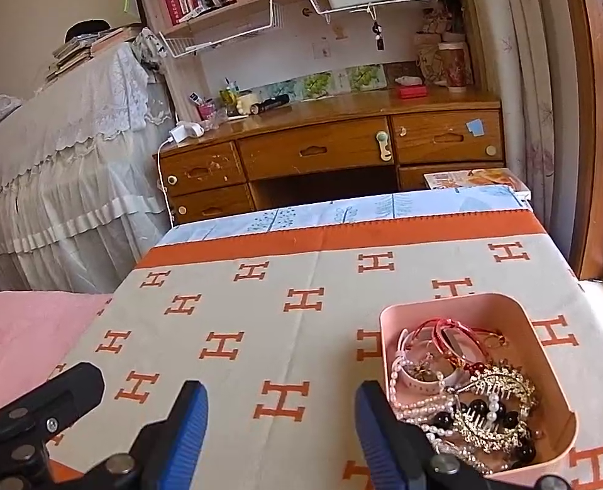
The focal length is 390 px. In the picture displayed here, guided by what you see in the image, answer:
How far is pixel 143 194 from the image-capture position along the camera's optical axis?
1409mm

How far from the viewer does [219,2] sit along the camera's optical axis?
1.324 metres

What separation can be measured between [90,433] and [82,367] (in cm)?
27.9

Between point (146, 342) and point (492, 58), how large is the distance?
110.8 cm

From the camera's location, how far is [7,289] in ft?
6.071

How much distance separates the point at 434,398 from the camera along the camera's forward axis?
269mm

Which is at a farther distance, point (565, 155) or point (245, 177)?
point (245, 177)

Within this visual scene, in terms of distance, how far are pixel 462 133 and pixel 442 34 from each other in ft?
1.759

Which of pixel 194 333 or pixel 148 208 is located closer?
pixel 194 333

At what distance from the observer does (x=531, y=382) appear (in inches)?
9.62

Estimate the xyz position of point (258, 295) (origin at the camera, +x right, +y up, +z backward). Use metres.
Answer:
(-0.054, -0.064, -0.480)

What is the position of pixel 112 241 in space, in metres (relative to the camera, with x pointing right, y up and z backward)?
(-0.771, 0.030, -1.448)

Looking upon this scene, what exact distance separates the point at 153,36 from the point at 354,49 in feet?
2.677

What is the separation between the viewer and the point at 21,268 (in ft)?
5.480

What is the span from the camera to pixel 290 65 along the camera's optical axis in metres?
1.564

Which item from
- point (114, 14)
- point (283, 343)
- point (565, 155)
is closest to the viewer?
point (283, 343)

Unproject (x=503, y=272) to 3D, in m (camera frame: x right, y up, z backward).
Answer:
(0.237, -0.026, -0.407)

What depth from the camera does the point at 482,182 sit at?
876 mm

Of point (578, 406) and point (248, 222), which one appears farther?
point (248, 222)

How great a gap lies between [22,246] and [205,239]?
152.5cm

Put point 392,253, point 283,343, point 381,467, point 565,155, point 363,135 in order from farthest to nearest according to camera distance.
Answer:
point 363,135 → point 565,155 → point 392,253 → point 283,343 → point 381,467

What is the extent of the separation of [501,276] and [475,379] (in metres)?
0.180

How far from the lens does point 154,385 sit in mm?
373
